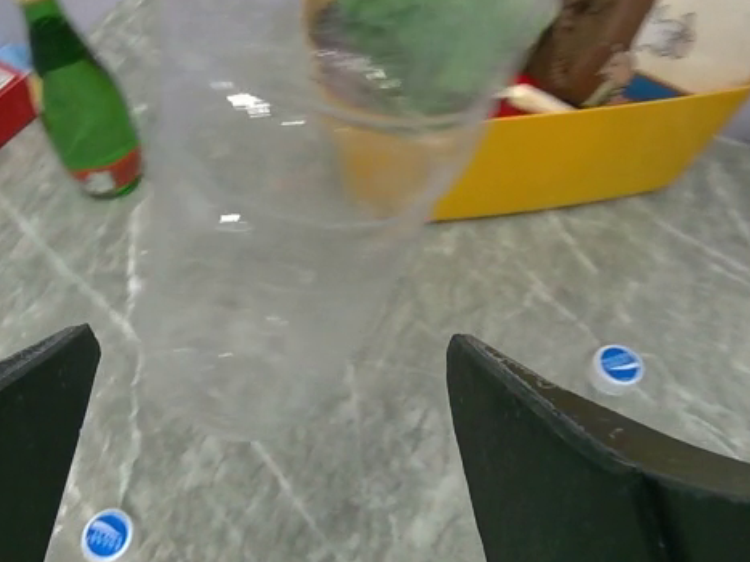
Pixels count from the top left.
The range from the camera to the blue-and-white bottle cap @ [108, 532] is 359 mm.
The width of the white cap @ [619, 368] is 32 mm.
